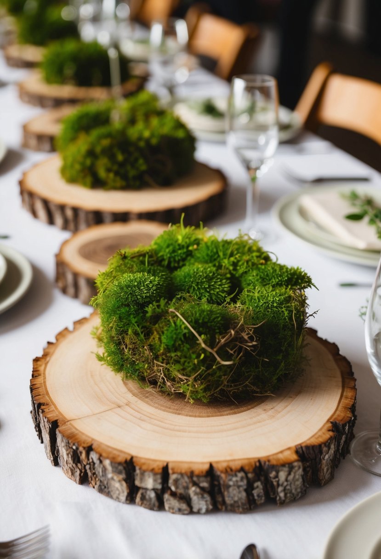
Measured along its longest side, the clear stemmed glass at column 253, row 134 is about twenty-two centimetres.
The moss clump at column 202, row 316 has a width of twenty-one centimetres.
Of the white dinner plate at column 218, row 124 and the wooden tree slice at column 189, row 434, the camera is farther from the white dinner plate.
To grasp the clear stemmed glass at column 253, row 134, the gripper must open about seven centimetres.
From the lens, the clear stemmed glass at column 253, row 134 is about one hundred thirty centimetres away.
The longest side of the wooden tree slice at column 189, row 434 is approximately twenty-nine centimetres.
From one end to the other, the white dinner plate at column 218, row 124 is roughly twenty-three centimetres.
